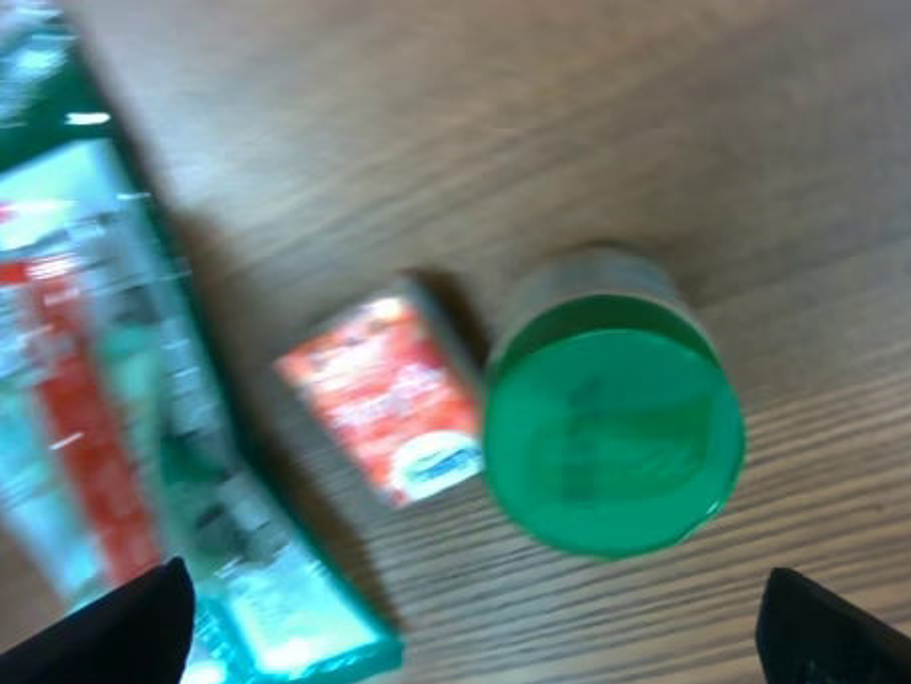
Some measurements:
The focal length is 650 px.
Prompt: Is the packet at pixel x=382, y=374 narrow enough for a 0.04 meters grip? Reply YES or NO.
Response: NO

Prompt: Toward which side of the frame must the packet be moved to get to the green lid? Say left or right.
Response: Right

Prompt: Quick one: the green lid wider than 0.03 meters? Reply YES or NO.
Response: YES

